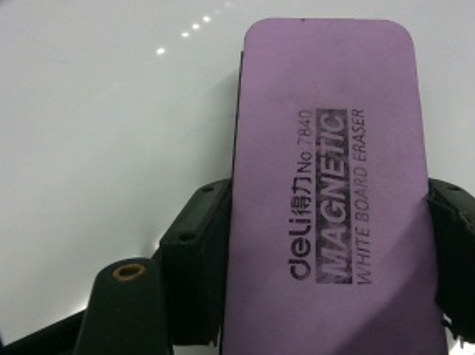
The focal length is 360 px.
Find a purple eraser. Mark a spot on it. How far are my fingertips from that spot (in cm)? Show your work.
Where the fingertips would meet: at (323, 218), depth ≈ 11.4 cm
Purple eraser: at (334, 330), depth ≈ 7.4 cm
Forward = object depth - fingertip depth = 7.4 - 11.4 = -4.0 cm
Right of the fingertips ≈ -0.1 cm
Down from the fingertips ≈ 2.1 cm
Straight-line distance = sqrt(forward^2 + right^2 + down^2) = sqrt((-4.0)^2 + (-0.1)^2 + 2.1^2) = 4.5 cm
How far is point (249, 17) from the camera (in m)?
0.15
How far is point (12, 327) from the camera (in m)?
0.11
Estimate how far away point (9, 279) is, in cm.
11.4
